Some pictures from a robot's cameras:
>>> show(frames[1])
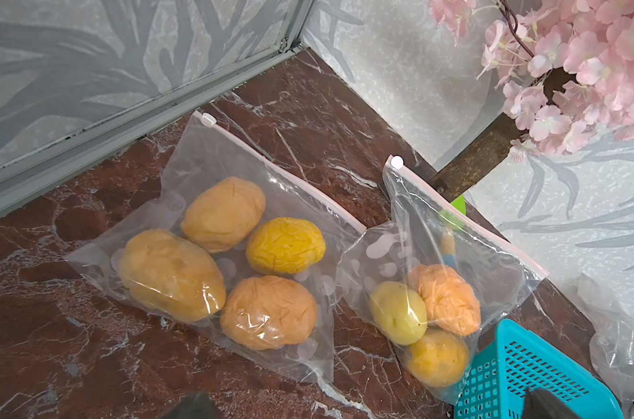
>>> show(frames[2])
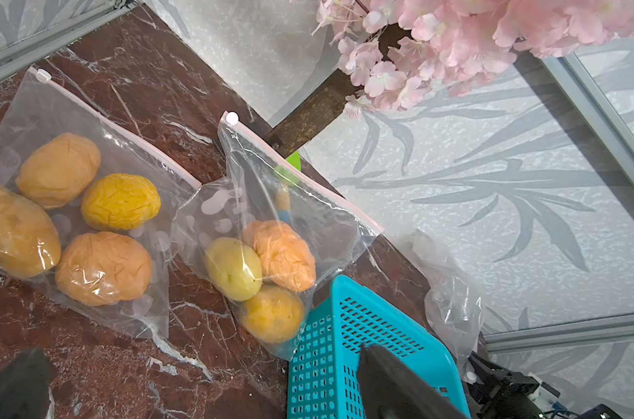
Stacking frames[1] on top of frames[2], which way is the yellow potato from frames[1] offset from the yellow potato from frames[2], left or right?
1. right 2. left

1

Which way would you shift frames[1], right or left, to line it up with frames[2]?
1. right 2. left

2

